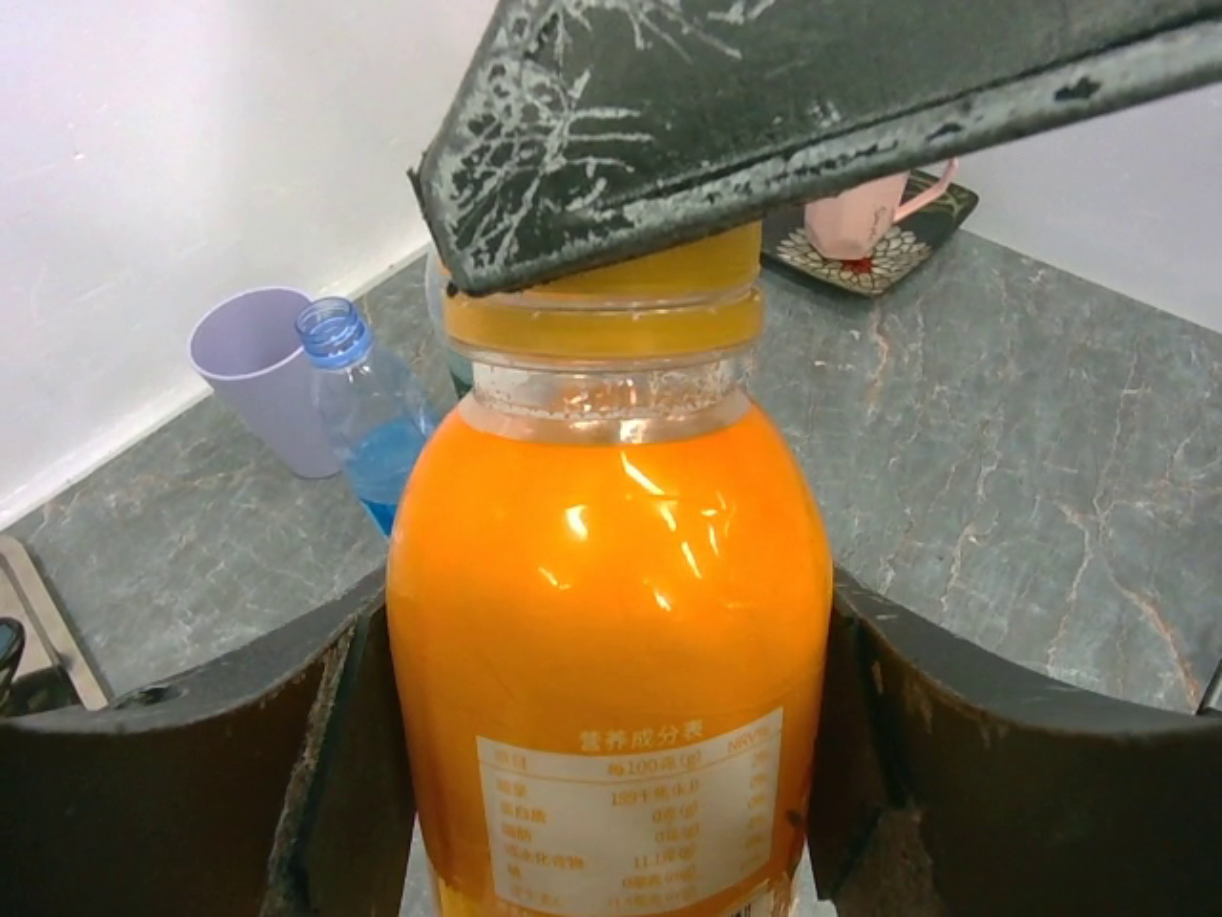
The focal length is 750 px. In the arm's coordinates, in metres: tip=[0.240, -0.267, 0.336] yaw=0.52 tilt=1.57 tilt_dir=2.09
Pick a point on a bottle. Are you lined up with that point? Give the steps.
Bottle: pixel (608, 581)
Where the gripper would land if lowered straight down: (666, 876)
Gap right in the image ≈ 0.005 m (measured parallel to the ground, though from here the point appears left of the landing spot)
Gap up in the image ≈ -0.040 m (measured parallel to the ground, though from here the point appears above the landing spot)
Image right, in the arm's axes = (cos(yaw), sin(yaw)) = (cos(0.52), sin(0.52)) = (0.868, 0.497)
Image up, in the arm's axes = (-sin(yaw), cos(yaw)) = (-0.497, 0.868)
Move = gap right × image right + gap up × image up = 0.005 × (0.868, 0.497) + (-0.040) × (-0.497, 0.868) = (0.024, -0.032) m
Target = tip + move = (0.240, -0.267) + (0.024, -0.032) = (0.264, -0.299) m
Length of the move = √(0.024² + (-0.032)²) = 0.040 m
Lined up (within 0.02 m)? 0.040 ≥ 0.02, so no
